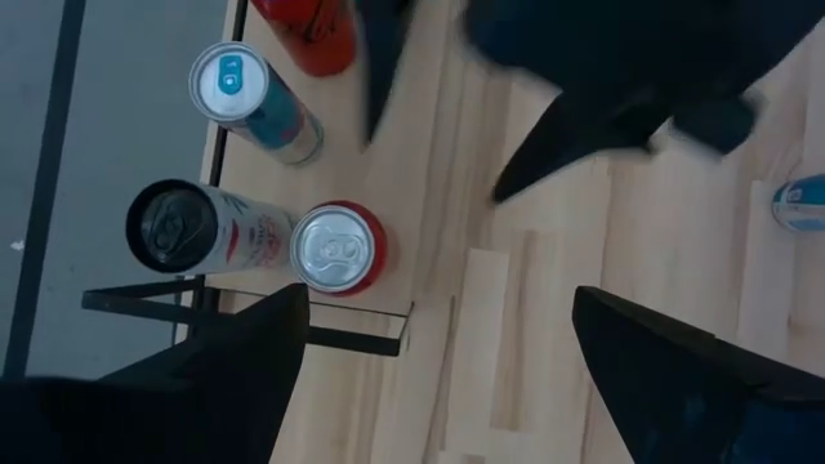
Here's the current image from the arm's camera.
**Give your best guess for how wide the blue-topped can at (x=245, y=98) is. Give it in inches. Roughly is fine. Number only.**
2

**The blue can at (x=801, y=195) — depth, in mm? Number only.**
380

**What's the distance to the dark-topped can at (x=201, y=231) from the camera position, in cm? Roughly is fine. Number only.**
24

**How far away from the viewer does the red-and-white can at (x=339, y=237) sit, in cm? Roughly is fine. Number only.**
27

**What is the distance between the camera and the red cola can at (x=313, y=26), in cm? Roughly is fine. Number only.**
31

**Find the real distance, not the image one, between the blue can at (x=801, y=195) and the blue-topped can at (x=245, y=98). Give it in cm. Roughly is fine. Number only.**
48

